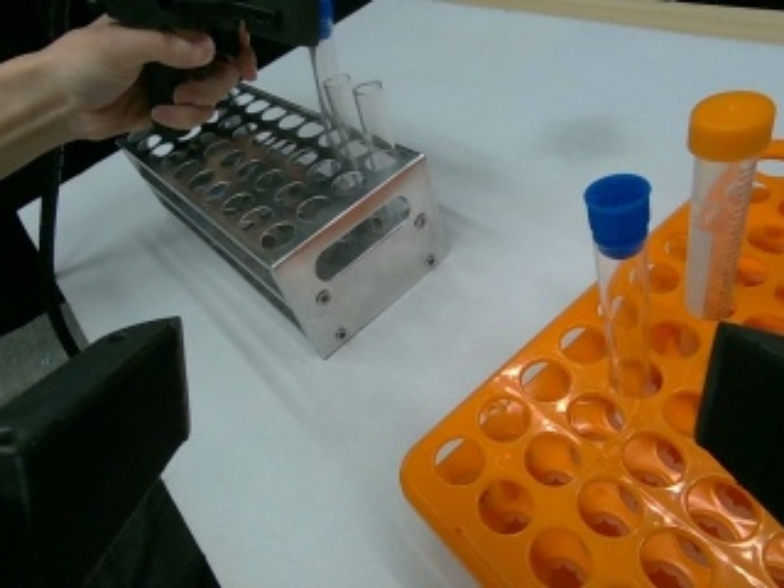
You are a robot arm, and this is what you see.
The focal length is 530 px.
What's the physical length of the blue cap located at column 618, row 192? A rough figure will do.
2 centimeters
Need the closer of the orange rack and the orange-capped tube located at column 736, row 116 to the camera.
the orange-capped tube
Would the blue cap located at column 618, row 192 go between two walls 3 centimeters apart?
yes
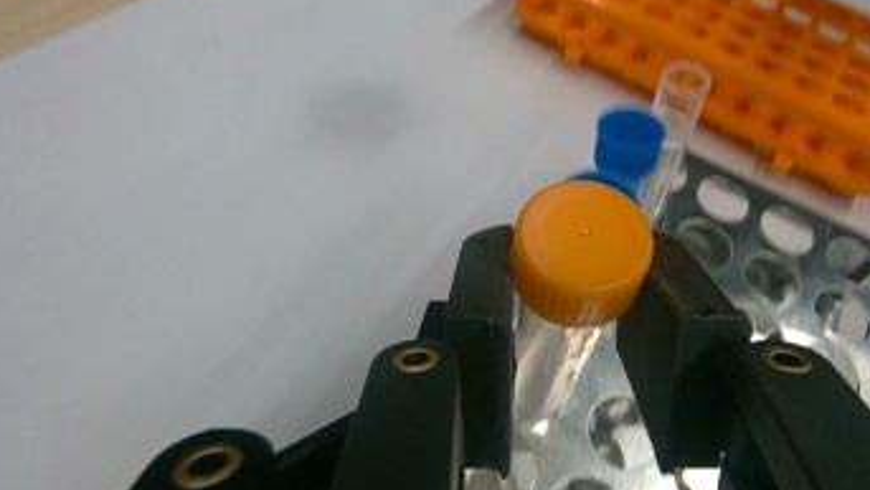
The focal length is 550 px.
Need the closer of the orange rack and the orange cap located at column 582, row 232 to the camera.
the orange cap
